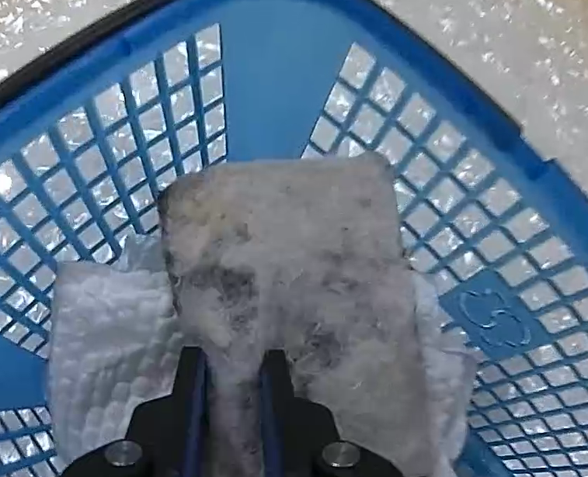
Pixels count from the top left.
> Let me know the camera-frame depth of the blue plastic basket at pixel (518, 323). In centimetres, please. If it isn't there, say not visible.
about 13.9cm
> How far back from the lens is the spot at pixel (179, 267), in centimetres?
about 11.3cm
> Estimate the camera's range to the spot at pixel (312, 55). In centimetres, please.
about 12.5cm
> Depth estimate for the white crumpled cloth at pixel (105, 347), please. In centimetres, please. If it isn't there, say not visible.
about 11.0cm
